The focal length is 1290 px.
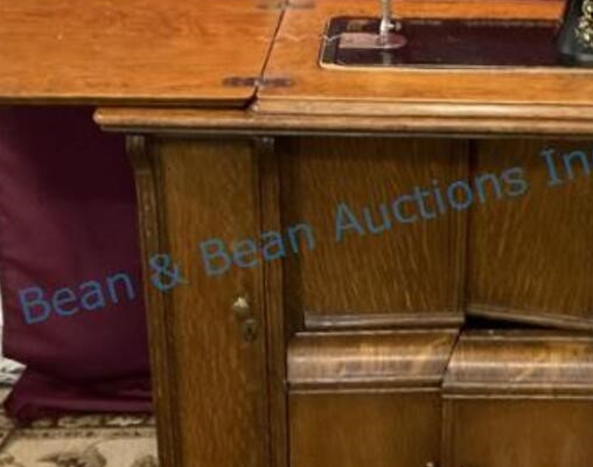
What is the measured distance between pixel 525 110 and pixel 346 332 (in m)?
0.39

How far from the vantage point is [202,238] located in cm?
156

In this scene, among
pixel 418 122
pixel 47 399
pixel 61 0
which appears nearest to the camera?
pixel 418 122

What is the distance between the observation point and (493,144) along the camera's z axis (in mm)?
1528

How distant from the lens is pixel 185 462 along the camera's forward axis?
5.56 feet

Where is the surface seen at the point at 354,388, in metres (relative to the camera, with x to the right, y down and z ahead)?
(0.07, 0.20, 1.64)

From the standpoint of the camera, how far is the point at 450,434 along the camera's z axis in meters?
1.66

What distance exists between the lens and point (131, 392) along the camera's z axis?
2.23 metres

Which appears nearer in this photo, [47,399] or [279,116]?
[279,116]

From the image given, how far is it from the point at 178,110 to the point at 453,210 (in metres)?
0.36

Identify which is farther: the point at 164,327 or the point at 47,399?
the point at 47,399

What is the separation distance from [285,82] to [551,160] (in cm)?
33

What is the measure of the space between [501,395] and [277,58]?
0.51m

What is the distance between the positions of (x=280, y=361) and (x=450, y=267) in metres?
0.24

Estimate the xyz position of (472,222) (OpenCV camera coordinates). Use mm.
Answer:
(216, -14, 1578)

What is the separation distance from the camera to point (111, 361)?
7.19 ft

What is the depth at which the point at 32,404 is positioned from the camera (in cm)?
220

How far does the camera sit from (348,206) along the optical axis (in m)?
1.56

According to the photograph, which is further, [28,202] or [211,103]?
[28,202]

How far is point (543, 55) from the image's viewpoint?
5.16 feet

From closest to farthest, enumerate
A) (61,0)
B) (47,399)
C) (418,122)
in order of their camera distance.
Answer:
(418,122) < (61,0) < (47,399)

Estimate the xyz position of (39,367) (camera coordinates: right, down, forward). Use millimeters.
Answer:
(-438, 228, 2197)

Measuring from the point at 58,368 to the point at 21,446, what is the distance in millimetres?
143
